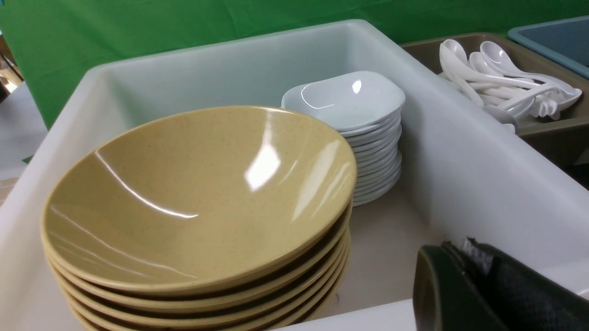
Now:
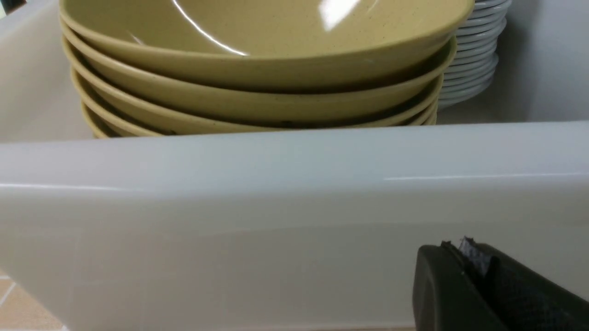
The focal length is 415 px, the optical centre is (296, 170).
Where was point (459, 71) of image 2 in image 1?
[370, 178]
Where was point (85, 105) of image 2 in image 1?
[77, 305]
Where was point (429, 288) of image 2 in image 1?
on the gripper
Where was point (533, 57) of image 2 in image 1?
[425, 157]
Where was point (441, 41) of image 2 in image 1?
[336, 224]
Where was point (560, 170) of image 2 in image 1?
out of view
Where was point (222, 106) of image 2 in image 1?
[188, 308]
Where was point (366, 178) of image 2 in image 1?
out of view
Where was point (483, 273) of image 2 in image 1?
on the gripper
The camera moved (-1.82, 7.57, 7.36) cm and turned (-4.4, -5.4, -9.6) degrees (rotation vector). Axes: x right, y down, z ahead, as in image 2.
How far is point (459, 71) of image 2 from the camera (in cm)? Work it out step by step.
Match in image 1: (370, 178)
Lens distortion: small
Corrected for the turn = (370, 178) rotated by (4.4, 5.4, 9.6) degrees = (411, 162)
Shift in y = 162 - 71 = 91 px
Pixels from centre = 162 - 170 = -8 px
Depth = (focal length * move down - pixels from centre * move ahead) / shift = (415 * 7.57 - (-8) * 7.36) / 91 = (3141.55 - (-58.88)) / 91 = 3200.43 / 91 = 35.2 cm
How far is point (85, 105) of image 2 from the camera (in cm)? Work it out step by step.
Match in image 1: (77, 305)
Lens distortion: small
Corrected for the turn = (77, 305) rotated by (4.4, 5.4, 9.6) degrees = (113, 233)
Shift in y = 233 - 105 = 128 px
Pixels from centre = 233 - 170 = 63 px
Depth = (focal length * move down - pixels from centre * move ahead) / shift = (415 * 7.57 - 63 * 7.36) / 128 = (3141.55 - 463.68) / 128 = 2677.87 / 128 = 20.9 cm
